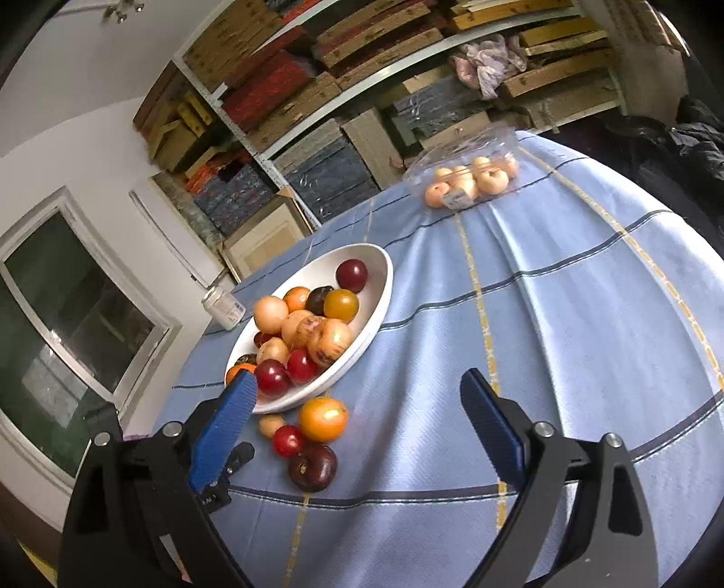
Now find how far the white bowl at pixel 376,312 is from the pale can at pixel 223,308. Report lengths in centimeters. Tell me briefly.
About 40.7 cm, straight-line.

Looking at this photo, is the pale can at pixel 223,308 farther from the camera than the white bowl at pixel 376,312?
Yes.

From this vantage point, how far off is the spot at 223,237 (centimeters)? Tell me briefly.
It's about 167.7 cm away.

